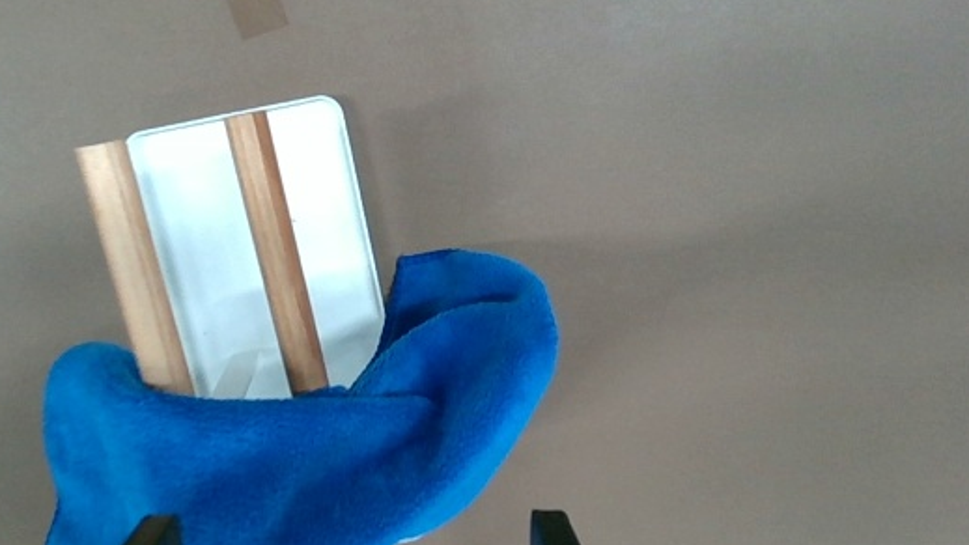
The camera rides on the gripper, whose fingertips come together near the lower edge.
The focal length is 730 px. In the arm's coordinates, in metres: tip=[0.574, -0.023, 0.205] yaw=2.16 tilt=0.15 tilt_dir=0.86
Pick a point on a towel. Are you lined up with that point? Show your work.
Towel: pixel (292, 493)
Where the gripper would land: (365, 293)
Offset right in the image: about -0.024 m
Offset up in the image: about -0.026 m
Image right, in the arm's axes = (cos(yaw), sin(yaw)) = (cos(2.16), sin(2.16)) = (-0.556, 0.831)
Image up, in the arm's axes = (-sin(yaw), cos(yaw)) = (-0.831, -0.556)
Move = offset right * image right + offset up * image up = -0.024 * (-0.556, 0.831) + (-0.026) * (-0.831, -0.556) = (0.035, -0.005) m
Target = tip + move = (0.574, -0.023) + (0.035, -0.005) = (0.609, -0.028) m
Length of the move = sqrt(0.035^2 + (-0.005)^2) = 0.035 m
Lined up (within 0.02 m)? 0.035 >= 0.02, so no
